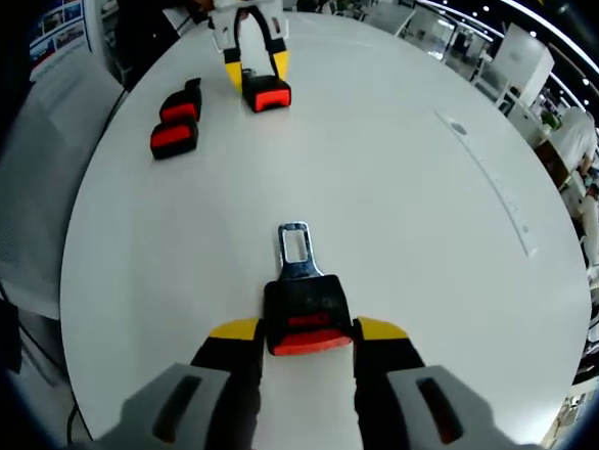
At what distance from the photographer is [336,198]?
183 mm

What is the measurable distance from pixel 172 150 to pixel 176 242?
0.335ft

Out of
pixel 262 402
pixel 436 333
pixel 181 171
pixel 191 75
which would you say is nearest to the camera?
pixel 262 402

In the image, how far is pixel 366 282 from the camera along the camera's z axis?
0.493 ft

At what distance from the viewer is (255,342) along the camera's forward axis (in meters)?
0.082

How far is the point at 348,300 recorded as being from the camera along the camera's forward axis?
14.3 centimetres

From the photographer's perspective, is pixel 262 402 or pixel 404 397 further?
pixel 262 402

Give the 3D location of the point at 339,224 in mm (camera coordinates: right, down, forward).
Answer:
(32, 0, 172)

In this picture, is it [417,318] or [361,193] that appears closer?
[417,318]

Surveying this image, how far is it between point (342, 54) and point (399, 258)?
50.2 cm

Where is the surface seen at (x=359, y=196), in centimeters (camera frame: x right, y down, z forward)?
(5.3, -2.5, 18.7)

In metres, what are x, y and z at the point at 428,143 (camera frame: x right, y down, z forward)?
(0.178, -0.112, 0.244)

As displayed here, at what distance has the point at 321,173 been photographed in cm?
19.6

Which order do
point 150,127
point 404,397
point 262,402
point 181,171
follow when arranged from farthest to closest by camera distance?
point 150,127 → point 181,171 → point 262,402 → point 404,397

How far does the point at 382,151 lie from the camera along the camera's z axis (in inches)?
8.69

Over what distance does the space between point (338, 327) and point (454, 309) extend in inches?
4.69

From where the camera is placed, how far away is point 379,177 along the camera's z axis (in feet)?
0.660

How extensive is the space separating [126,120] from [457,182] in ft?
1.606

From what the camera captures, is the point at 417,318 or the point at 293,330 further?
the point at 417,318

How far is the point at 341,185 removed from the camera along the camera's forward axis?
0.626 feet

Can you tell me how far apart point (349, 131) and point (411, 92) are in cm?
24.7

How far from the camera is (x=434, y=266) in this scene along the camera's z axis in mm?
160

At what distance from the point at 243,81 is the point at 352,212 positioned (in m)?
0.225
